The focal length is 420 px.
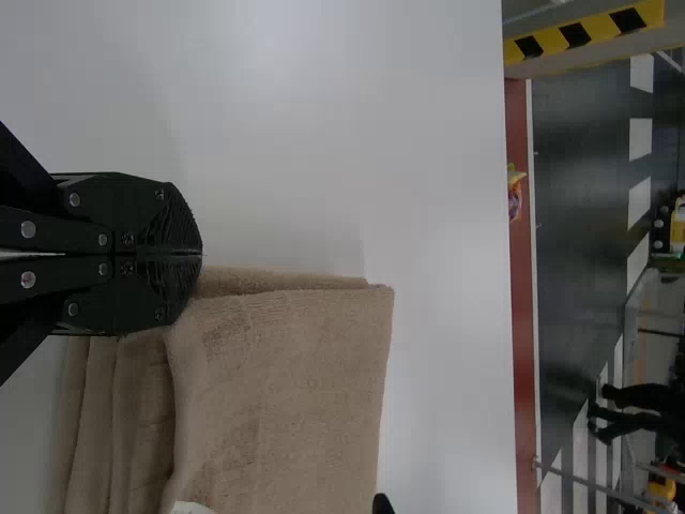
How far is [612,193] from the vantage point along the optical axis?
4891mm

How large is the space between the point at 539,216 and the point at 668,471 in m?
6.801

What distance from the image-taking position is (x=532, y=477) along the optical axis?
325.2 centimetres

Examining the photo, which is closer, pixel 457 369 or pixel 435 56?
pixel 435 56

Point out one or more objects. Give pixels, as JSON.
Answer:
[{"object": "towel", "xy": [289, 386]}]

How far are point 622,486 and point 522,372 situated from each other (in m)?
4.942

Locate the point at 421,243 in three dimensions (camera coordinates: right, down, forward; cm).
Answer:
(7.8, -0.9, 41.6)

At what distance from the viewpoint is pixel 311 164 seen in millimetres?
306

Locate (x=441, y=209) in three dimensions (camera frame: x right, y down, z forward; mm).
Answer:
(104, -45, 439)

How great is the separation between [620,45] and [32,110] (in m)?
2.418

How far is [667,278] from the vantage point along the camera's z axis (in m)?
7.753

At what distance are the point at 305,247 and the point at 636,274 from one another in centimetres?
754.2

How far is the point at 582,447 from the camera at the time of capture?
14.352 feet

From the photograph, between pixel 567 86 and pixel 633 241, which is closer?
pixel 567 86

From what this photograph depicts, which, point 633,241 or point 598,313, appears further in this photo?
point 633,241

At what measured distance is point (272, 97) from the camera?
0.910 feet

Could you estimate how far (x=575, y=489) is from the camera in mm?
4273

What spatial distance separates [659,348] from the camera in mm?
8122
